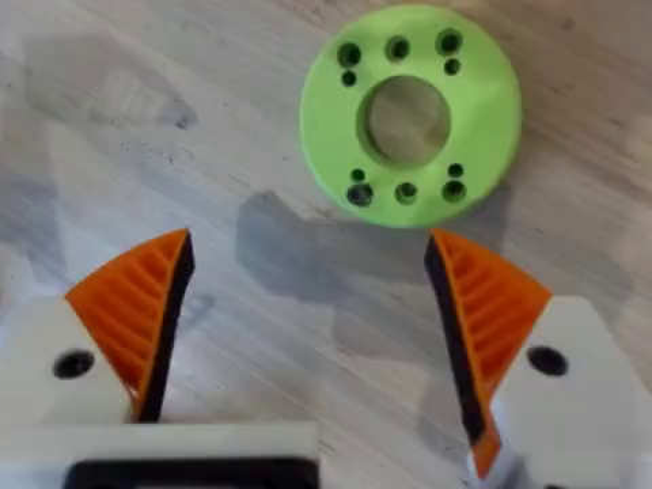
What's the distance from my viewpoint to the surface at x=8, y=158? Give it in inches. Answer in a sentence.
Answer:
The depth of the surface at x=8, y=158 is 11.6 inches.
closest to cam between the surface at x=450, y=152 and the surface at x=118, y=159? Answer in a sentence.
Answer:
Of the surface at x=450, y=152 and the surface at x=118, y=159, the one in front from the camera's view is the surface at x=450, y=152.
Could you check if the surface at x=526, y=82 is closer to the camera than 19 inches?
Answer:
yes
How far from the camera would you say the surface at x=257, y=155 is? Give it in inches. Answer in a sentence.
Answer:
Measured from the camera, the surface at x=257, y=155 is 9.8 inches away.
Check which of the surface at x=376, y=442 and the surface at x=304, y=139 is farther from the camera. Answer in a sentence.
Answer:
As for the surface at x=376, y=442 and the surface at x=304, y=139, the farther away is the surface at x=376, y=442.
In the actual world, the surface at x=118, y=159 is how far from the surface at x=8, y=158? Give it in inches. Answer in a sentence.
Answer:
The segment joining the surface at x=118, y=159 and the surface at x=8, y=158 has a length of 3.2 inches.
